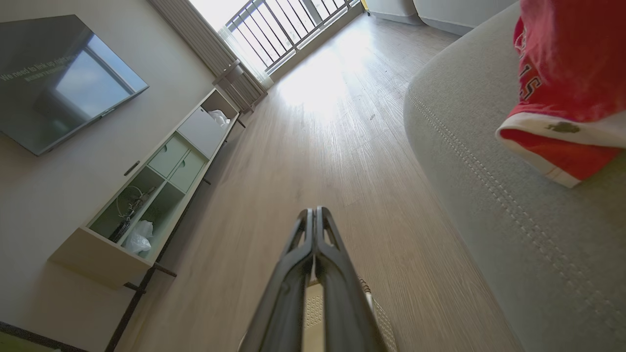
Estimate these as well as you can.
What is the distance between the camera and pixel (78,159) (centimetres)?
142.5 centimetres
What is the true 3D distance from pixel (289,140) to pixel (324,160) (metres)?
0.516 metres
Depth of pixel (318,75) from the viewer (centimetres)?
217.7 centimetres
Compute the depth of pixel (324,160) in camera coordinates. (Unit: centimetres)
111.4 centimetres
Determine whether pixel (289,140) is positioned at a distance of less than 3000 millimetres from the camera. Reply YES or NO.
YES
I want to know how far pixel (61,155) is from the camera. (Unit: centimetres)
135.1 centimetres
